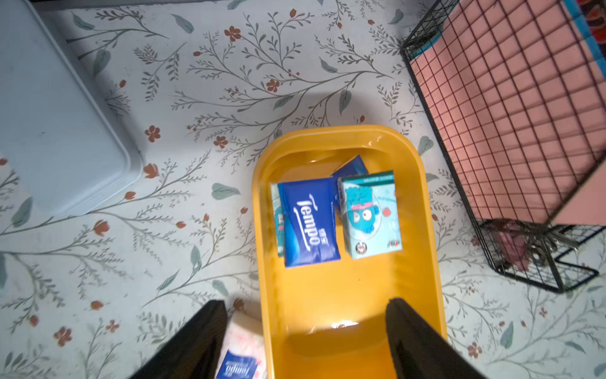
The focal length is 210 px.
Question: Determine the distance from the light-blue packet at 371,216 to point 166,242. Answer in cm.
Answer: around 21.7 centimetres

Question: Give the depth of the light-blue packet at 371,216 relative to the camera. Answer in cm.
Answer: around 19.5 centimetres

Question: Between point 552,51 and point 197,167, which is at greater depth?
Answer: point 197,167

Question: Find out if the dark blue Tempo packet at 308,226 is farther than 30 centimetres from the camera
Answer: no

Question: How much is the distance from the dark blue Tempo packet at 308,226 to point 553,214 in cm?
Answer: around 21.6 centimetres

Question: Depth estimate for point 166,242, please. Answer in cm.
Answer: around 23.2 centimetres

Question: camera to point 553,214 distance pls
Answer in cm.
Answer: around 18.6 centimetres

